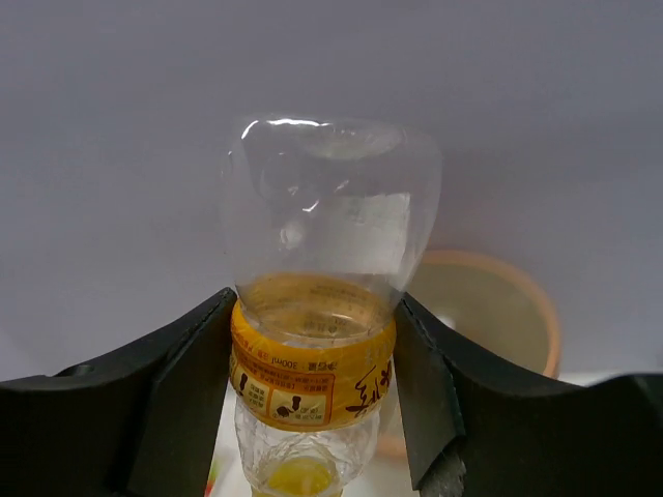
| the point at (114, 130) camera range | 46.8 centimeters. |
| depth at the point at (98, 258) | 59.9 centimeters. |
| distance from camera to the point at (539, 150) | 40.5 centimeters. |
